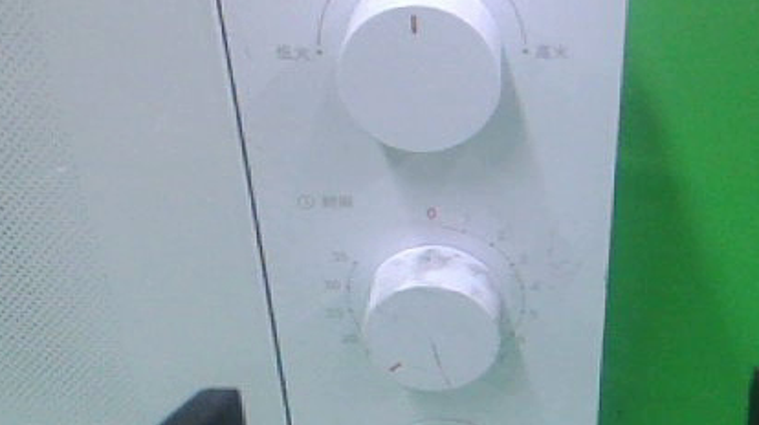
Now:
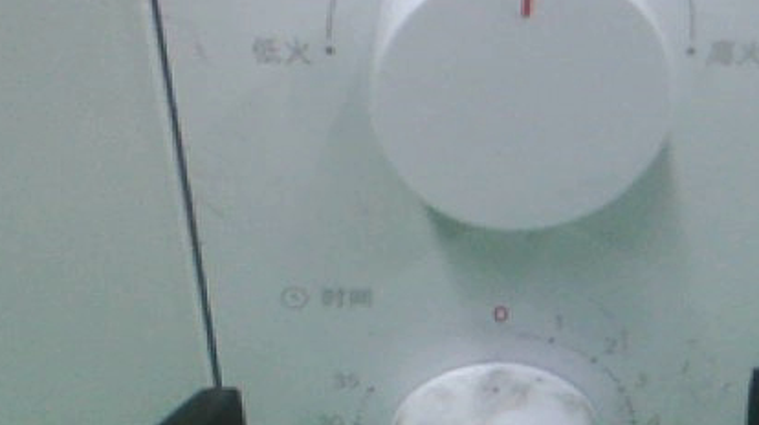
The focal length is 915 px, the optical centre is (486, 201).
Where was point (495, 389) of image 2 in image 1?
[428, 259]
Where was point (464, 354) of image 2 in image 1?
[411, 239]
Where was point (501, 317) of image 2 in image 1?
[432, 215]
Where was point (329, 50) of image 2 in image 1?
[319, 52]
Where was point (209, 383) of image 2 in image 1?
[257, 257]
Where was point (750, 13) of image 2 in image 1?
[557, 28]
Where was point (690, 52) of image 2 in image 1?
[524, 51]
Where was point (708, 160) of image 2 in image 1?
[545, 115]
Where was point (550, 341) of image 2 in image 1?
[463, 231]
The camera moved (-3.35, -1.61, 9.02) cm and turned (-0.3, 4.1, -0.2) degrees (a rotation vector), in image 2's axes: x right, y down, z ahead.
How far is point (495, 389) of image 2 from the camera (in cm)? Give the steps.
In image 1: (428, 259)
Lens distortion: small
Corrected for the turn = (428, 259) rotated by (0.3, -4.1, 0.2) degrees = (362, 254)
Parallax in y = 254 - 389 = -135 px
Pixels from centre = 254 - 201 = 53 px
Depth = (focal length × move down - pixels from centre × move ahead) / parallax = (915 × (-1.61) - 53 × 9.02) / (-135) = (-1473.15 - 478.06) / (-135) = -1951.21 / (-135) = 14.5 cm
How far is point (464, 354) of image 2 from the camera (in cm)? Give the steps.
In image 1: (411, 239)
Lens distortion: small
Corrected for the turn = (411, 239) rotated by (0.3, -4.1, 0.2) degrees = (344, 234)
Parallax in x = 344 - 464 = -120 px
Pixels from centre = 344 - 486 = -142 px
Depth = (focal length × move right - pixels from centre × move ahead) / parallax = (915 × (-3.35) - (-142) × 9.02) / (-120) = (-3065.25 - (-1280.84)) / (-120) = -1784.41 / (-120) = 14.9 cm
